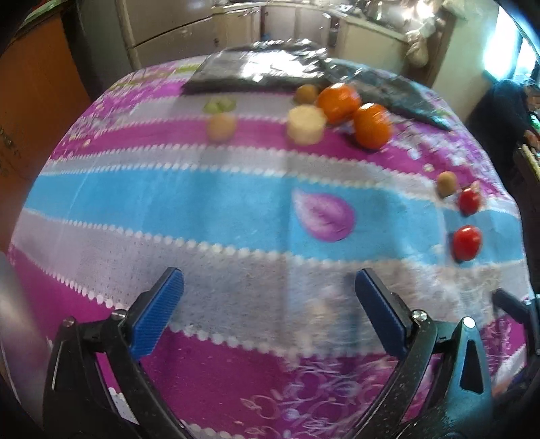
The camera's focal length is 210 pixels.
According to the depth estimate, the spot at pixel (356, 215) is 0.137 m from the camera.
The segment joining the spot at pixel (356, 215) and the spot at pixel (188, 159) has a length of 0.140 m.
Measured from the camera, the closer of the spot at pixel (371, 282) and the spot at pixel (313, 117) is the spot at pixel (371, 282).
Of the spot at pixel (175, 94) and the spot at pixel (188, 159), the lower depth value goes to the spot at pixel (188, 159).
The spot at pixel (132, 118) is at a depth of 0.208 m.
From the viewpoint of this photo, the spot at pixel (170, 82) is 0.260 m away.
